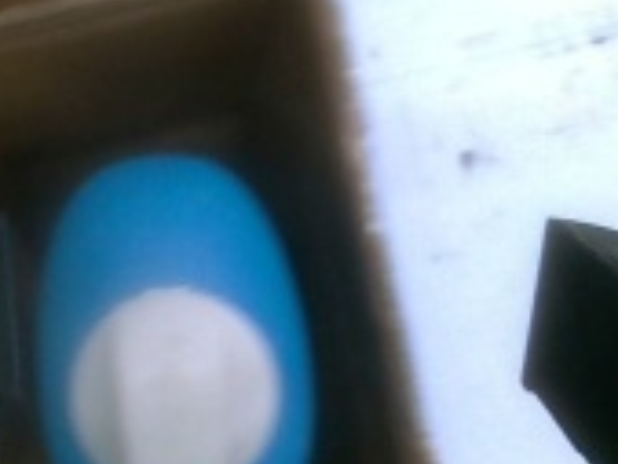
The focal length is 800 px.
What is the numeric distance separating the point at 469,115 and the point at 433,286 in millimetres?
73

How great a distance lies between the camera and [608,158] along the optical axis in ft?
1.138

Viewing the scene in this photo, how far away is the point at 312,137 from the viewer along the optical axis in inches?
7.30

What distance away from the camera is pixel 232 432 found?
0.435ft

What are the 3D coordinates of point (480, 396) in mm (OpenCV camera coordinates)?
(67, 66, 329)

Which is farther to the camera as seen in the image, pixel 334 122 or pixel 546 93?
pixel 546 93

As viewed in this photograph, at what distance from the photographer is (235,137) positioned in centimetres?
29.8

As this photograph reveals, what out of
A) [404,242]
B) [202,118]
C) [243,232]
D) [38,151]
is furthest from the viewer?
[404,242]

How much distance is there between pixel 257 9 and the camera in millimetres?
195

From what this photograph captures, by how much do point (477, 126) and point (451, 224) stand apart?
0.139ft

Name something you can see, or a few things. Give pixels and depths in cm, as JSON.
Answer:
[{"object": "cardboard divider", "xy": [96, 5], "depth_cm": 15.8}]

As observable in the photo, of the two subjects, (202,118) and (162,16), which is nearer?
(162,16)

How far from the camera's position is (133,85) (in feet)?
0.726

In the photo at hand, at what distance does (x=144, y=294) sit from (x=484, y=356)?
22.1cm

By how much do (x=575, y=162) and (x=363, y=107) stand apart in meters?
0.090

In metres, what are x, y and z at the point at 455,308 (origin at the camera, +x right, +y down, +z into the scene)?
(0.057, 0.031, 0.331)

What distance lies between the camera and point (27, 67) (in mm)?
180

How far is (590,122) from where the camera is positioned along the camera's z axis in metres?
0.347
